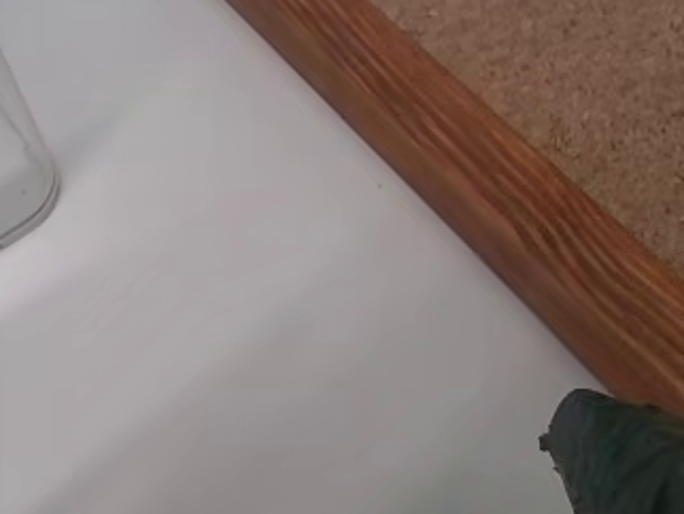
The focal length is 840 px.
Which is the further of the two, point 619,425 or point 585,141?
point 585,141

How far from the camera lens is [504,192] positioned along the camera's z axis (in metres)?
0.186

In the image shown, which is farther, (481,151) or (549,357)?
(481,151)

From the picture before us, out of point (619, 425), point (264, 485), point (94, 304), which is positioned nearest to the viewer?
point (619, 425)

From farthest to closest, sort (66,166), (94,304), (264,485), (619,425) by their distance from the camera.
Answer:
(66,166) > (94,304) > (264,485) > (619,425)

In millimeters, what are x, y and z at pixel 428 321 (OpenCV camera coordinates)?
(17, 14, 177)

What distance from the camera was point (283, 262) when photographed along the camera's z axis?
188 millimetres

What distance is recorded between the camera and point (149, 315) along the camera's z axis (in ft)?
0.598

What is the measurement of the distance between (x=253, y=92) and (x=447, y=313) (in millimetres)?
76

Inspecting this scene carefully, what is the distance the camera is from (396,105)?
195mm

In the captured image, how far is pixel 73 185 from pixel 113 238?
19 millimetres

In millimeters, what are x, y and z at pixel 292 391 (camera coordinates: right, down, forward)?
(-10, 28, 171)

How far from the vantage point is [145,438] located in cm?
16.6

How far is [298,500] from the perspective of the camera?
0.520 feet

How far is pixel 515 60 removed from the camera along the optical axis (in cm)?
20.6

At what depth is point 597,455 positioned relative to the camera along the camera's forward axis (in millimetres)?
95

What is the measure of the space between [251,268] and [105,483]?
0.058 meters

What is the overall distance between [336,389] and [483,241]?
4.5cm

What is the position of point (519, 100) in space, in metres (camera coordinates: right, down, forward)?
(0.039, -0.034, 0.200)

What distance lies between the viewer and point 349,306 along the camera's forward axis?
0.592 feet

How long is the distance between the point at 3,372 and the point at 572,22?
15.3 cm

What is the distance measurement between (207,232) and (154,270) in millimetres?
15

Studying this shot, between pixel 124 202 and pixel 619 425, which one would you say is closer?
pixel 619 425
